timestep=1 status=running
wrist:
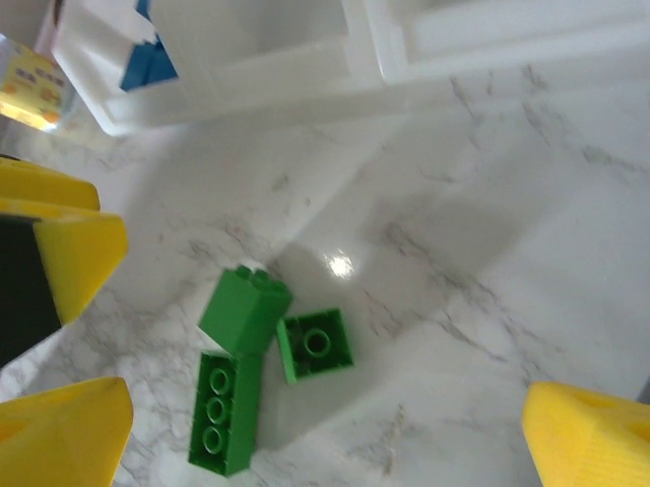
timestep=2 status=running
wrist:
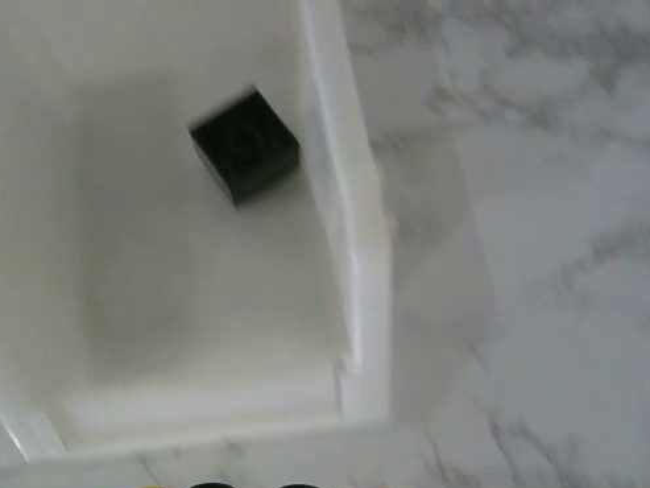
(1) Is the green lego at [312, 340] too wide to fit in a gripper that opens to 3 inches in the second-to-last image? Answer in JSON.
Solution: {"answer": false}
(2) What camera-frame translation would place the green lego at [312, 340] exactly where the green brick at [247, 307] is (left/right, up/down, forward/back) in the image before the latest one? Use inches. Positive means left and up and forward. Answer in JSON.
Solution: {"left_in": 1.4, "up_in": 0.6, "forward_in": 0.3}
